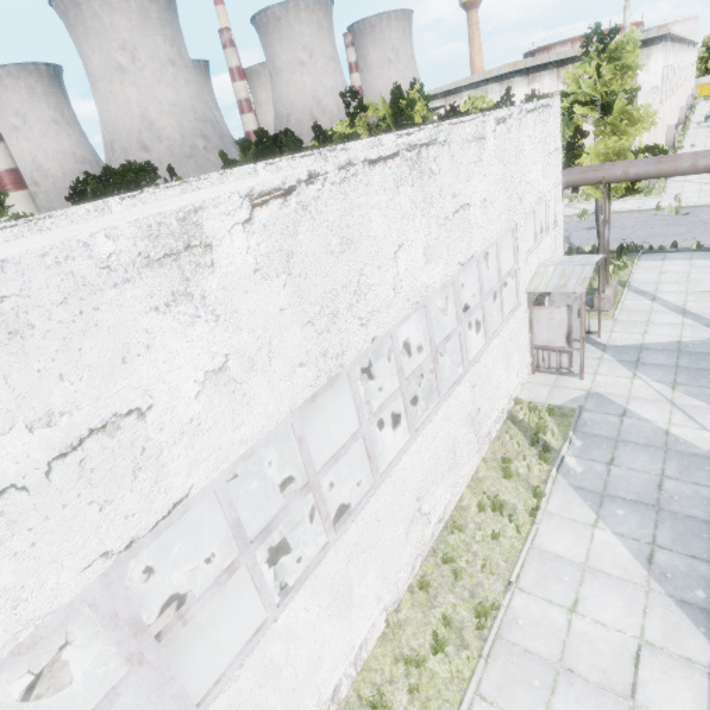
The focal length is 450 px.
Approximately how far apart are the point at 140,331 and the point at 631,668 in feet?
28.1

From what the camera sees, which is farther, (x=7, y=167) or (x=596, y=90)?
(x=7, y=167)

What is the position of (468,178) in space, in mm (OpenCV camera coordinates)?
(2450, -3832, 9475)

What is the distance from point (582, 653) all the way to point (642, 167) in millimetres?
14570

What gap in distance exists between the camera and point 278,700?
6.35m

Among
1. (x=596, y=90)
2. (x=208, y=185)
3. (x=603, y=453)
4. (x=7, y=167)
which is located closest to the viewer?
(x=603, y=453)

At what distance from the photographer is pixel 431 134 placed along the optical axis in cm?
799

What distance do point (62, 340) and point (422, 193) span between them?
633 cm

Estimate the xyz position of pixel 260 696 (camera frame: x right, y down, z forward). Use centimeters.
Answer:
(-123, 441, 604)

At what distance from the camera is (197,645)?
29.2ft

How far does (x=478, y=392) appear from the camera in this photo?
11.2 m

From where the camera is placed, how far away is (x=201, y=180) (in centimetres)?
2434

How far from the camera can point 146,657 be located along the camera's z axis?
4.65 metres

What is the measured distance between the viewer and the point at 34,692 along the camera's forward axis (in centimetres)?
873

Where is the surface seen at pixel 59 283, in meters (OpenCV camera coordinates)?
(-2.38, -0.59, 3.53)

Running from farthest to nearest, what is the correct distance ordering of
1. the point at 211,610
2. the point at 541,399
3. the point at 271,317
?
1. the point at 541,399
2. the point at 211,610
3. the point at 271,317

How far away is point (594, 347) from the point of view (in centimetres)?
1549

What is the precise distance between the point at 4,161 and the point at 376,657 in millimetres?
91979

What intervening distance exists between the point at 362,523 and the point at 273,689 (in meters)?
2.48

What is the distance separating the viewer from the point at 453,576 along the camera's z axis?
30.1 feet

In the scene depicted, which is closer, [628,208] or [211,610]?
[211,610]

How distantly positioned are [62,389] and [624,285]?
21260 mm
